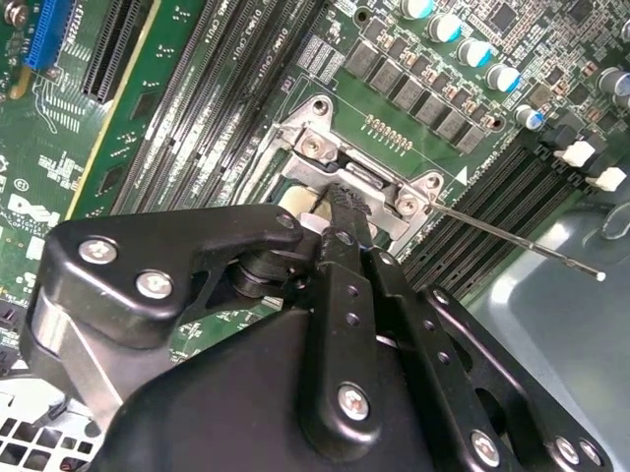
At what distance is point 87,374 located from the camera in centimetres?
6.4

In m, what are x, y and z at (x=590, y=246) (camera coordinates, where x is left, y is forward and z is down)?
(-0.117, 0.163, 0.005)

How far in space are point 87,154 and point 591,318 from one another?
20.2cm

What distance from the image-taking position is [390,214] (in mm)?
159

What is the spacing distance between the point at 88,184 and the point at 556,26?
0.538ft

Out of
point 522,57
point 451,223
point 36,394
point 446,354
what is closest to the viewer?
point 446,354

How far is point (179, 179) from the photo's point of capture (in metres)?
0.15

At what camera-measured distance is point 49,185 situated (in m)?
0.15

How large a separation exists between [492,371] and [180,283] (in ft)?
0.26

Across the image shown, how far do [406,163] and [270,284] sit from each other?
80 millimetres

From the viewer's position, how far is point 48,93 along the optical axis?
0.13 meters

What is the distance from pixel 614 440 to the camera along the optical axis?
0.12 meters

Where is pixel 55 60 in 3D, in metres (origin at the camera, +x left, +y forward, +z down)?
(0.086, 0.129, -0.058)

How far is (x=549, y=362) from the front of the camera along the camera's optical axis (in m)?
0.15

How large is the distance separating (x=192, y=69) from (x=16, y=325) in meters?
0.15

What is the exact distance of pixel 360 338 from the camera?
3.07 inches

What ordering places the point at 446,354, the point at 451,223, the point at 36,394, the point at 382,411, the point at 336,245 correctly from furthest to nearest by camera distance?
the point at 36,394, the point at 451,223, the point at 336,245, the point at 446,354, the point at 382,411

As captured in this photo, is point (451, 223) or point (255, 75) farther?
point (451, 223)

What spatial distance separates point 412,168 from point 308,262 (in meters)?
0.07

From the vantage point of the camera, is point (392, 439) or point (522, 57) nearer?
point (392, 439)

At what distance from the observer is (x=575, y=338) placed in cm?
15.0

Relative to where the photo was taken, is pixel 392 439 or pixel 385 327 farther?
pixel 385 327

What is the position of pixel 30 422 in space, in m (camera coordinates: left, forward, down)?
(0.171, 0.234, 0.114)
